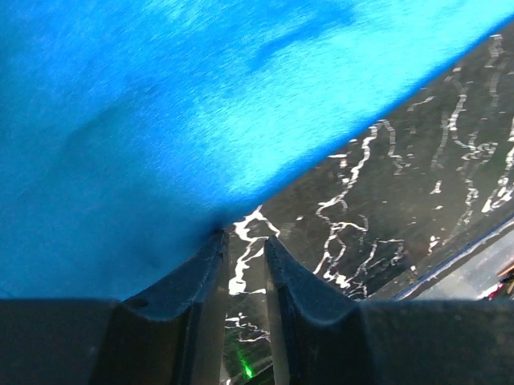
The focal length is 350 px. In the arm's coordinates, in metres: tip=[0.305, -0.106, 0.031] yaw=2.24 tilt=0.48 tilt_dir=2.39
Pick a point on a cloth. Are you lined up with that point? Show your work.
Cloth: pixel (123, 116)
Spot straight below the gripper: (236, 224)
Gap right in the image ~ -0.033 m
Gap up in the image ~ 0.064 m
Image right, in the arm's axes = (cos(yaw), sin(yaw)) = (cos(2.24), sin(2.24)) = (-0.620, 0.784)
Image up, in the arm's axes = (-sin(yaw), cos(yaw)) = (-0.784, -0.620)
Move = gap right * image right + gap up * image up = -0.033 * (-0.620, 0.784) + 0.064 * (-0.784, -0.620) = (-0.030, -0.066) m
Target = tip + move = (0.305, -0.106) + (-0.030, -0.066) = (0.275, -0.172) m
Distance to move = sqrt((-0.030)**2 + (-0.066)**2) = 0.072 m
Lined up (within 0.02 m)? 0.072 >= 0.02, so no
